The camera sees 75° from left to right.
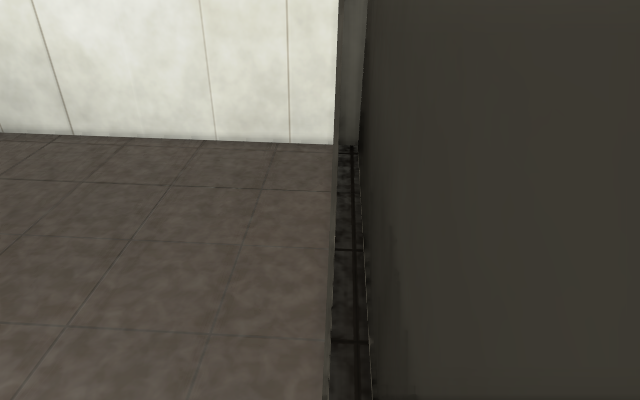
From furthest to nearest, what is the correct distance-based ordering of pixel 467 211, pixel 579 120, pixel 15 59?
pixel 15 59 → pixel 467 211 → pixel 579 120

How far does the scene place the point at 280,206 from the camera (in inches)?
49.94

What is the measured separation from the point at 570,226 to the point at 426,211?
22.4 centimetres

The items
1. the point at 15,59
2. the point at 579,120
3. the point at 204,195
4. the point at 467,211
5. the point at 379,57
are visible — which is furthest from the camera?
the point at 15,59

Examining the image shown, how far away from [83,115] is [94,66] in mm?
219

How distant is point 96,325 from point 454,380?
82.5 centimetres

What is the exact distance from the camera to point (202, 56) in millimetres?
1521

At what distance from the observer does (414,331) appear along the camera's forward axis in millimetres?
394

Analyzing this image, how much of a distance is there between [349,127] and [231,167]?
48.7 centimetres

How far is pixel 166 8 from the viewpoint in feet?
4.736

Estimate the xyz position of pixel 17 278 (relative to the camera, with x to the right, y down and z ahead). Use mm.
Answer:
(-713, 185, 978)

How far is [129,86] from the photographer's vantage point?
62.80 inches

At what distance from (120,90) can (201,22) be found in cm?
43.3

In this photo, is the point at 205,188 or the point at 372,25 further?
the point at 205,188

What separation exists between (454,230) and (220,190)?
3.765ft

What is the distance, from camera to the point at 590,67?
13.3 centimetres

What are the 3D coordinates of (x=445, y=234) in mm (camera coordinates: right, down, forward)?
(90, 25, 299)

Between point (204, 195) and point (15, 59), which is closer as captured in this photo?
point (204, 195)

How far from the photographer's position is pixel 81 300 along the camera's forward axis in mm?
920

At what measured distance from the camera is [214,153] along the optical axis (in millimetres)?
1587

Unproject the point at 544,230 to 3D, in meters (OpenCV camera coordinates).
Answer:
(0.086, 0.012, 0.158)

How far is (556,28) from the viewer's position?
15.5cm

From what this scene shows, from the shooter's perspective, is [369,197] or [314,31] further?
[314,31]
